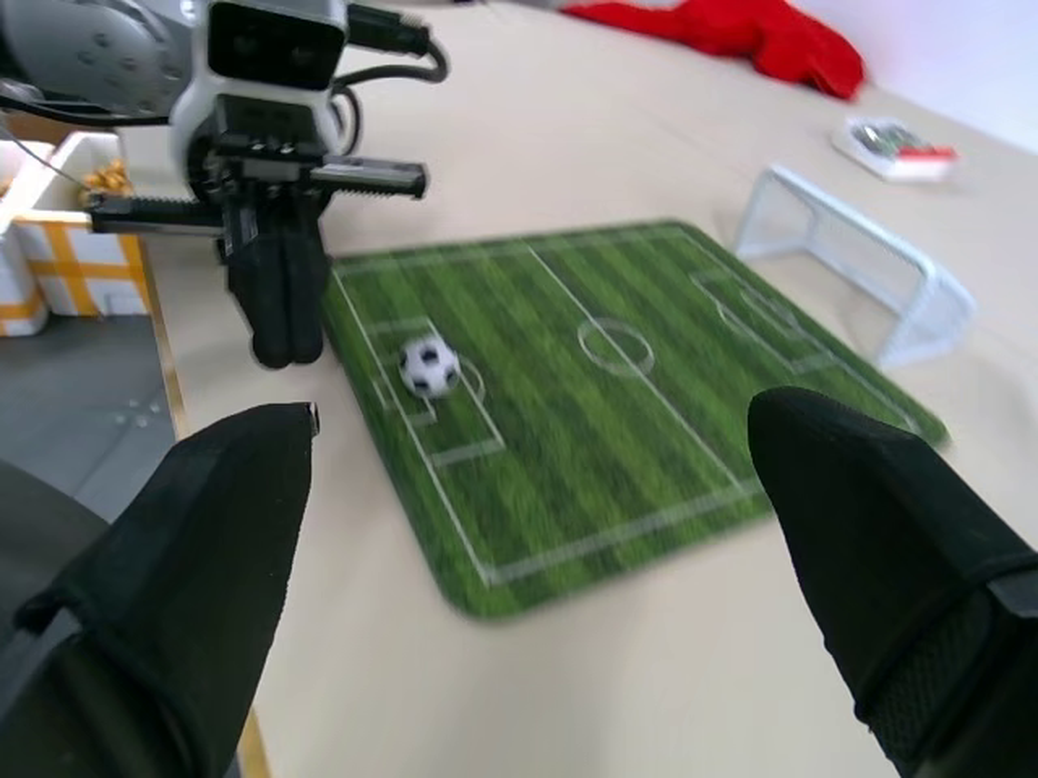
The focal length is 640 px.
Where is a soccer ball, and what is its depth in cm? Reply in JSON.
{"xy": [430, 368], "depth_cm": 24.4}
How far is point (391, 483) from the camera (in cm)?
21.6
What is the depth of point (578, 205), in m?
0.396
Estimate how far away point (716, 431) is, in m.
0.256
